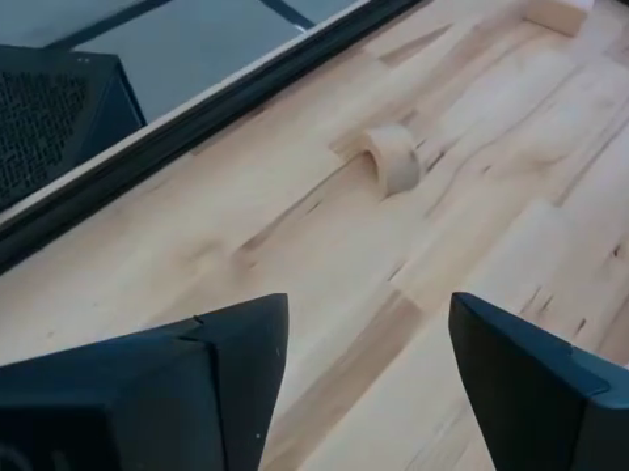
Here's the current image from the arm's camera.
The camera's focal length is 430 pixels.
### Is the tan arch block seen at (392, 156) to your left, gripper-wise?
No

